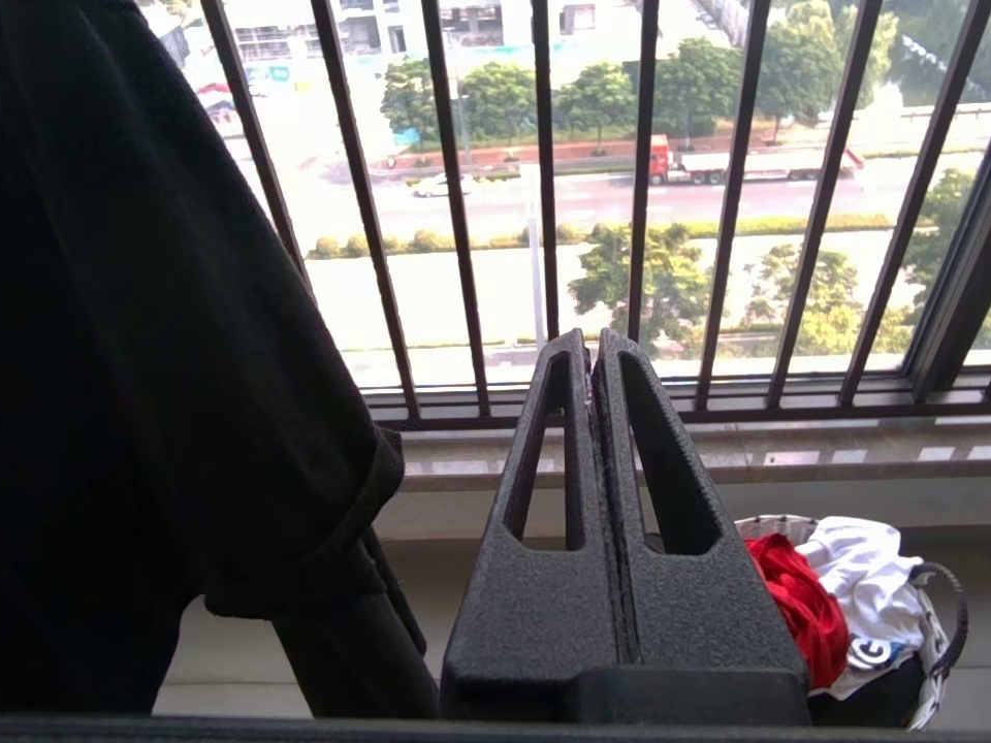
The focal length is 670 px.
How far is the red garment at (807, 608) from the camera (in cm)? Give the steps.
Physical size ≈ 19.6 cm
Opposite edges: (773, 533), (838, 675)
Apparent size = sqrt((838 - 773)^2 + (675 - 533)^2) = 156 px
Distance from the camera = focal length * physical size / apparent size = 670 * 19.6 / 156 = 84.2 cm
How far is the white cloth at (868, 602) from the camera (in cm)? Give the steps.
Physical size ≈ 20.6 cm
Opposite edges: (851, 518), (884, 673)
Apparent size = sqrt((884 - 851)^2 + (673 - 518)^2) = 158 px
Distance from the camera = focal length * physical size / apparent size = 670 * 20.6 / 158 = 87.4 cm
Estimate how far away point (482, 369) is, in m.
1.111
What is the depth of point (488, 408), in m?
1.171
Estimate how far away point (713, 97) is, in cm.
82.9
